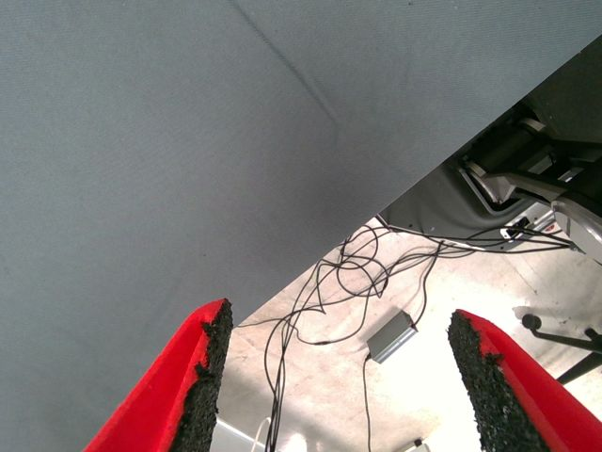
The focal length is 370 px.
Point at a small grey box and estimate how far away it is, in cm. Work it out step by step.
Location: (393, 334)
Edge pixels: (370, 355), (411, 318)
Span in pixels = sqrt((411 - 370)^2 + (355 - 318)^2) = 55 px
Actual span ≈ 22.3 cm
Depth = focal length * actual span / span in pixels = 370 * 22.3 / 55 = 150.0 cm
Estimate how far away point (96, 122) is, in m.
0.21
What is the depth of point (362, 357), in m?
1.55
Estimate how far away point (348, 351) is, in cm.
153.2
